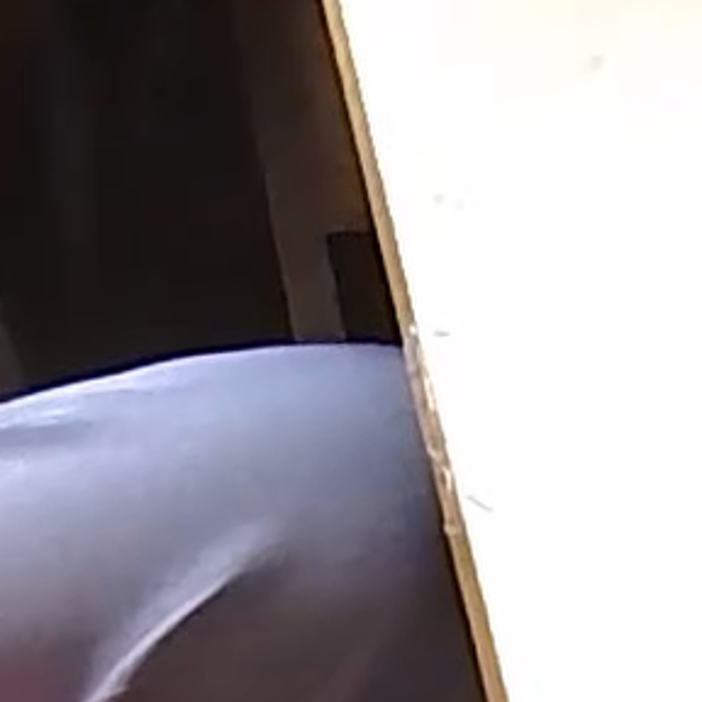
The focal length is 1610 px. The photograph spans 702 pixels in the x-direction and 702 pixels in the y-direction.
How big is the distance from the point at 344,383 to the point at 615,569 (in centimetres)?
8.3

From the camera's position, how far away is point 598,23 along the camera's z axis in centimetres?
36.7

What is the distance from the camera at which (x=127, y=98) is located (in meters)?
0.947

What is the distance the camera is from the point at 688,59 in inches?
14.44

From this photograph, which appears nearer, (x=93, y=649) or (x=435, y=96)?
(x=93, y=649)

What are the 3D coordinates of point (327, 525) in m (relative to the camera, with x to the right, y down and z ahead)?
(-0.005, 0.036, 0.334)

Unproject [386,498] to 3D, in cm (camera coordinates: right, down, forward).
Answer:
(0.7, 3.1, 33.8)

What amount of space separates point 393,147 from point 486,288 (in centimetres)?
3.9

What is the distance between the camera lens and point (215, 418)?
0.351m

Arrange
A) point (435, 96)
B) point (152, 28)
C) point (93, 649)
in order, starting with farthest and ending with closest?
1. point (152, 28)
2. point (435, 96)
3. point (93, 649)

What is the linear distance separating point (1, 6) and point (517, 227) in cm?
68.6

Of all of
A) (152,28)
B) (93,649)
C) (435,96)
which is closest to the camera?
(93,649)

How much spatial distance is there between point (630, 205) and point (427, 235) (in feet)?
0.149

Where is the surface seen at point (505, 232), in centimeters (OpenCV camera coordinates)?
(3.3, -2.5, 34.1)

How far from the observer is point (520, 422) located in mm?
321

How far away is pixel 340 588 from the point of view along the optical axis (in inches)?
12.98

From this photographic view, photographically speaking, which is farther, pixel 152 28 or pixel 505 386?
pixel 152 28

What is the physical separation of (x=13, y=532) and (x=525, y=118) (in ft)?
0.465

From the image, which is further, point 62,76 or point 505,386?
point 62,76

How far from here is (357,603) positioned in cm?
33.0

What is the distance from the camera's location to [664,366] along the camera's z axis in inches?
13.01

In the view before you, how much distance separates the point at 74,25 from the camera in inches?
37.41

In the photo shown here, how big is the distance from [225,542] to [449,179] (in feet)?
0.295
